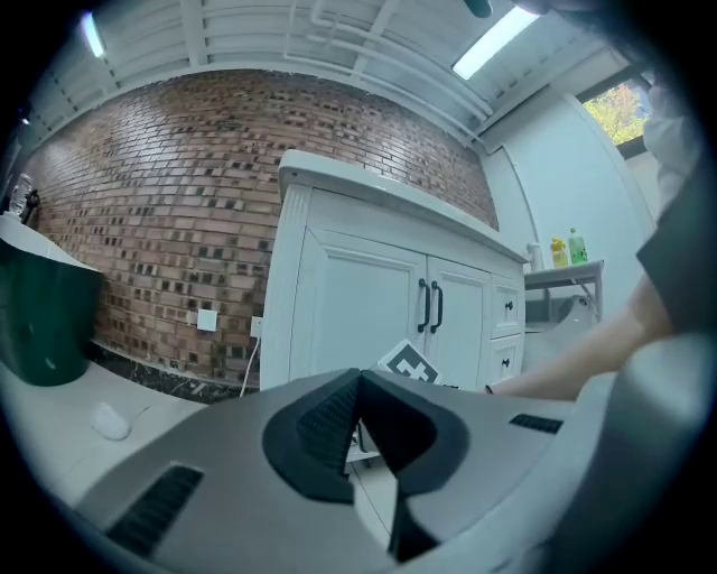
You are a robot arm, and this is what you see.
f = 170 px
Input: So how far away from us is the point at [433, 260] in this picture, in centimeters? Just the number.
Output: 40.4
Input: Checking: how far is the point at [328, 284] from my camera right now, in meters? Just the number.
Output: 0.311
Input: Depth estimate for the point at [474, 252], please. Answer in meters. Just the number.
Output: 0.472
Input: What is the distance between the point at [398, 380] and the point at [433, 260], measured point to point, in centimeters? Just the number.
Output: 37.5
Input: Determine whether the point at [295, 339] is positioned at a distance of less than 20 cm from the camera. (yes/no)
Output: No
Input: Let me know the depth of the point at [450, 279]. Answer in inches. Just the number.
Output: 16.6
